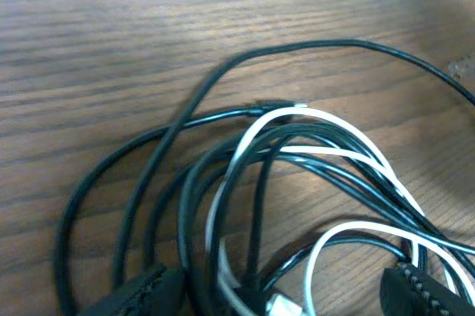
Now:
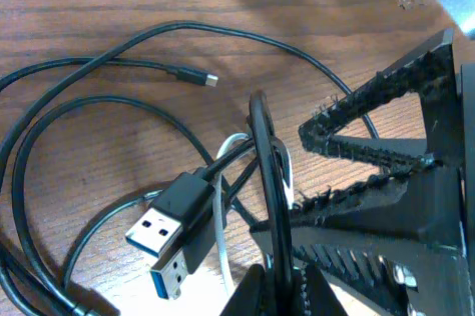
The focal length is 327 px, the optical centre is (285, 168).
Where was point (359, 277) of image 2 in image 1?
moved
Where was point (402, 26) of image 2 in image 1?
[462, 99]
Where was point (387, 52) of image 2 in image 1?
[453, 135]
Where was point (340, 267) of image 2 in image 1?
moved
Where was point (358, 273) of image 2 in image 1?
moved
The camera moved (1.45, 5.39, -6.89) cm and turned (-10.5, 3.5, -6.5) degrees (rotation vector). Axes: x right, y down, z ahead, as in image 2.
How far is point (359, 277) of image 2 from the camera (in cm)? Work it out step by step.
Match in image 1: it moved, so can't triangulate
Depth ~ 11.5 cm
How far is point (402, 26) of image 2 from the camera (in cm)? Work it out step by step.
Match in image 1: (462, 99)
Lens distortion: small
Without the rotation = (462, 99) rotated by (10.5, -3.5, 6.5) degrees = (455, 57)
Disparity in x = 455 - 402 = 53 px
Pixels from centre = 455 - 285 = 170 px
Depth = (focal length * move right - pixels from centre * move ahead) / disparity = (327 * 1.45 - 170 * (-6.89)) / 53 = (474.15 - (-1171.3)) / 53 = 1645.45 / 53 = 31.0 cm
